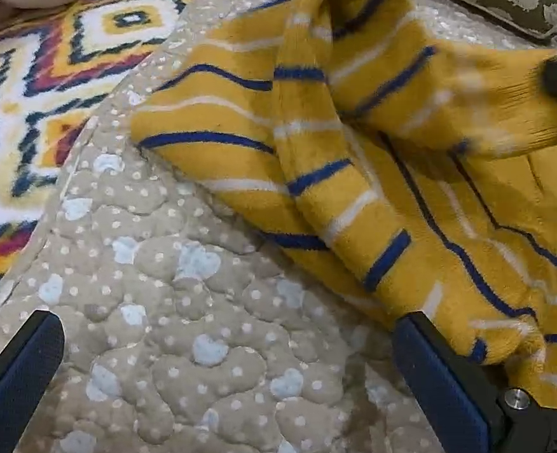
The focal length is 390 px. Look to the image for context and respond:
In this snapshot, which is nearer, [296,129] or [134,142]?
[296,129]

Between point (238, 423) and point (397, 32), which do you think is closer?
point (238, 423)

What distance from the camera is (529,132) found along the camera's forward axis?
0.142 metres

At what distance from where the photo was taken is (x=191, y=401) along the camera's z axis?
12.2 centimetres

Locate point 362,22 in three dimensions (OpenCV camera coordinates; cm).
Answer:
(3.9, -8.8, 15.3)

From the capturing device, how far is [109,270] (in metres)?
0.142

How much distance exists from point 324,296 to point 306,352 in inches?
0.96

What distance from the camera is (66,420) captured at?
0.108 meters

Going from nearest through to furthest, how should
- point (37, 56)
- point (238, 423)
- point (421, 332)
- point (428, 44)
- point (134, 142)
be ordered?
point (421, 332) → point (238, 423) → point (428, 44) → point (134, 142) → point (37, 56)

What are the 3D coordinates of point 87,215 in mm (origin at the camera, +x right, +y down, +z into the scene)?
(-80, -4, 152)

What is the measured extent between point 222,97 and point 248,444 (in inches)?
5.55

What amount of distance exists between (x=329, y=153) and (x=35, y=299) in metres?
0.126

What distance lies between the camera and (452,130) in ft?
0.479

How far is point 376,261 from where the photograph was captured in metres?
0.126

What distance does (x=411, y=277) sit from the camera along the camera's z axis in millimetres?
122

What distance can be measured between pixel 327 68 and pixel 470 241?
104mm

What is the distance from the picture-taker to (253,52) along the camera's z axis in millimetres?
170

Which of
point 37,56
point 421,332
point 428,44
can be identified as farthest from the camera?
point 37,56

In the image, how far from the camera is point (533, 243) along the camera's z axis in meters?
0.160

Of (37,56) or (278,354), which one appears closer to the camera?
(278,354)

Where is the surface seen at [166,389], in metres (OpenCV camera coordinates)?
(-0.037, 0.057, 0.123)

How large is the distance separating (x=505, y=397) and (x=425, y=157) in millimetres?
148

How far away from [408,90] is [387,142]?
1.78 inches
